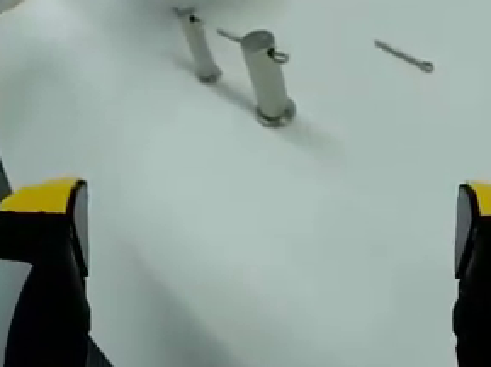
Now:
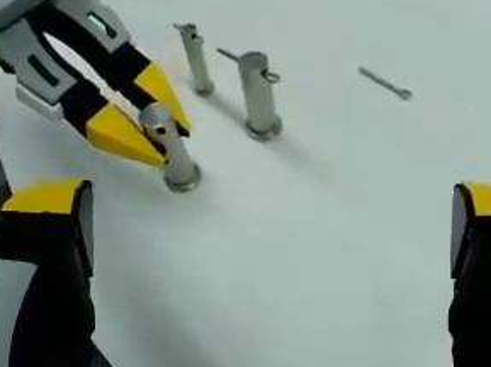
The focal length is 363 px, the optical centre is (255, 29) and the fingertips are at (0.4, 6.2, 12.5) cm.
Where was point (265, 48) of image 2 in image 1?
[270, 26]
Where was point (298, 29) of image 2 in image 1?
[306, 5]
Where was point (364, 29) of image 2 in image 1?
out of view
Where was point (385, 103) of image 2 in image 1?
[405, 77]
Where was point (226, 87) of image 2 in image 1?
[232, 71]
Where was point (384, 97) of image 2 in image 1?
[405, 71]
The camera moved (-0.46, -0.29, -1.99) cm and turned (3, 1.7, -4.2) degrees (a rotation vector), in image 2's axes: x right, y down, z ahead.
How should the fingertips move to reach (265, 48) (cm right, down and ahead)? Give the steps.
Same point in image 1: (270, 26)
Lens distortion: small
Without the rotation = (270, 26) rotated by (-3, -1.7, 4.2) degrees = (259, 46)
Parallax in x = 259 - 265 = -6 px, too small to triangulate
Depth ≈ 33.9 cm
Right of the camera = (x - centre x) * depth / focal length = (265 - 255) * 33.9 / 363 = 0.9 cm
Down from the camera = (y - centre y) * depth / focal length = (48 - 29) * 33.9 / 363 = 1.8 cm
From the fingertips = (right, down, depth) - fingertips = (0.9, 1.8, 33.9) - (0.4, 6.2, 12.5) = (0.5, -4.4, 21.4) cm
Between the fingers? no
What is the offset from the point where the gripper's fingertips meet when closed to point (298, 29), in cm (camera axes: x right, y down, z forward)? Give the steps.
Same point in image 1: (306, 5)
Lens distortion: small
Without the rotation = (306, 5) rotated by (-3, -1.7, 4.2) degrees = (296, 27)
Parallax in x = 296 - 298 = -2 px, too small to triangulate
Depth ≈ 35.8 cm
Right of the camera = (x - centre x) * depth / focal length = (298 - 255) * 35.8 / 363 = 4.2 cm
Down from the camera = (y - centre y) * depth / focal length = (29 - 29) * 35.8 / 363 = 0.0 cm
From the fingertips = (right, down, depth) - fingertips = (4.2, 0.0, 35.8) - (0.4, 6.2, 12.5) = (3.8, -6.2, 23.3) cm
Between the fingers? no
